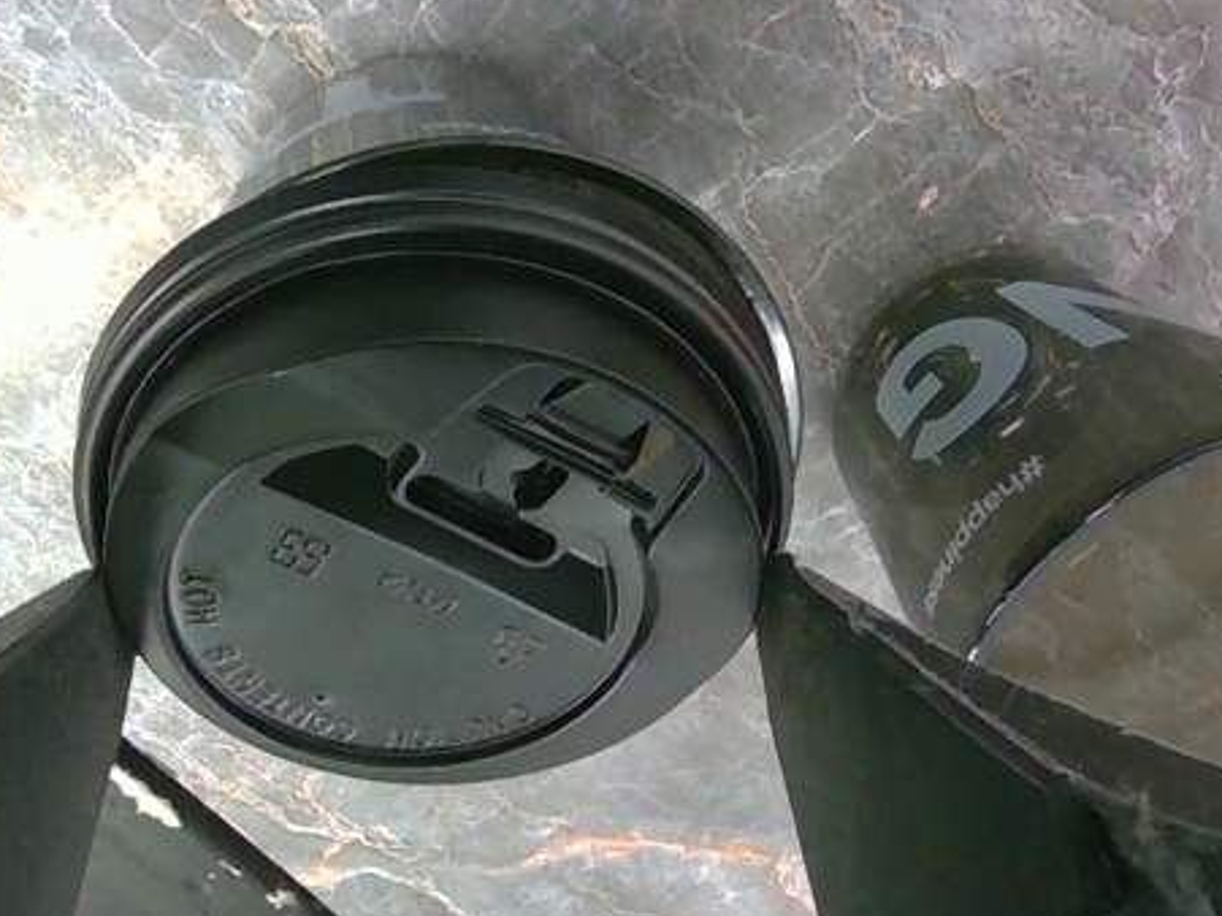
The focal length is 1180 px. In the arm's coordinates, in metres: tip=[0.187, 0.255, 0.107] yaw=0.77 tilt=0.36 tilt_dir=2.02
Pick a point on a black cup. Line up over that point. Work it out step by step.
Black cup: at (1207, 543)
Going straight down, the gripper lands at: (442, 590)
Offset right in the image ≈ 0.158 m
Offset up in the image ≈ -0.042 m (measured in the arm's xy plane; from this camera angle, the point appears above the landing spot)
Image right, in the arm's axes = (cos(yaw), sin(yaw)) = (cos(0.77), sin(0.77)) = (0.718, 0.696)
Image up, in the arm's axes = (-sin(yaw), cos(yaw)) = (-0.696, 0.718)
Move = offset right × image right + offset up × image up = 0.158 × (0.718, 0.696) + (-0.042) × (-0.696, 0.718) = (0.143, 0.080) m
Goal = tip + move = (0.187, 0.255) + (0.143, 0.080) = (0.330, 0.335) m
Distance to move = √(0.143² + 0.080²) = 0.164 m
Lined up to begin with (within 0.02 m)? 0.164 ≥ 0.02, so no
